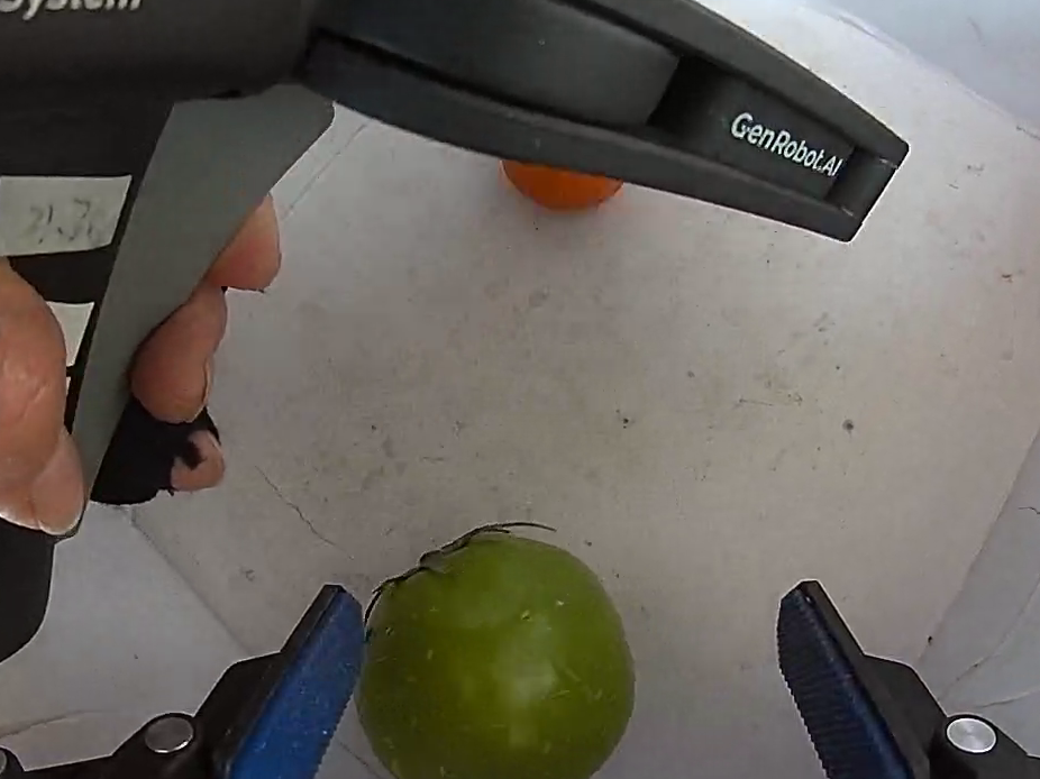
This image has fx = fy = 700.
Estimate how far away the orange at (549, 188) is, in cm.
21.5
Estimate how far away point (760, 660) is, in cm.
17.0
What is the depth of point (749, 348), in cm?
19.2
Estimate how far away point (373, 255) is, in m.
0.21
